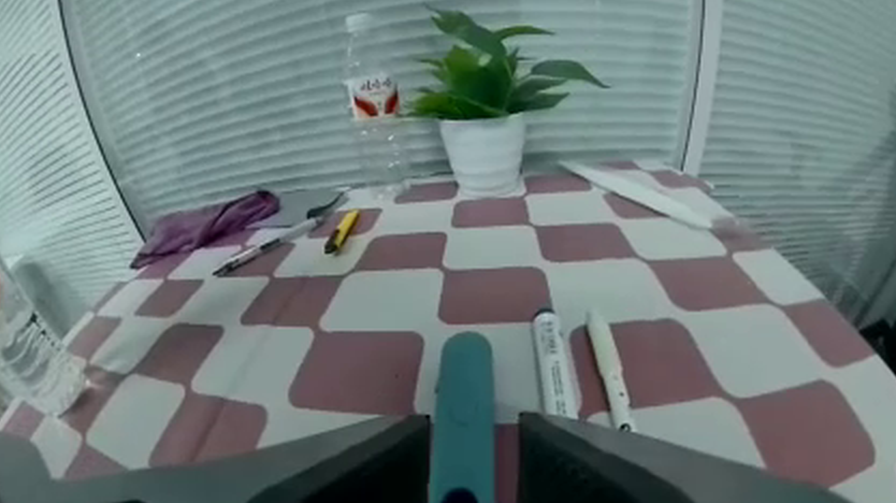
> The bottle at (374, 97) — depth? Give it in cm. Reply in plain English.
The z-distance from the camera to the bottle at (374, 97) is 35 centimeters.
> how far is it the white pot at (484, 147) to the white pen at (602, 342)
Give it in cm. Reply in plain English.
From the white pot at (484, 147) to the white pen at (602, 342) it is 25 centimeters.
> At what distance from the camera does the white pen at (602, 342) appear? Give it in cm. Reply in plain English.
The depth of the white pen at (602, 342) is 19 centimeters.
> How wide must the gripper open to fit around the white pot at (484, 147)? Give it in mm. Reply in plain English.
The span of the white pot at (484, 147) from edge to edge is 84 millimeters.
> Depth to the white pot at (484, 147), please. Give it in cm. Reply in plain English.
The camera is separated from the white pot at (484, 147) by 35 centimeters.
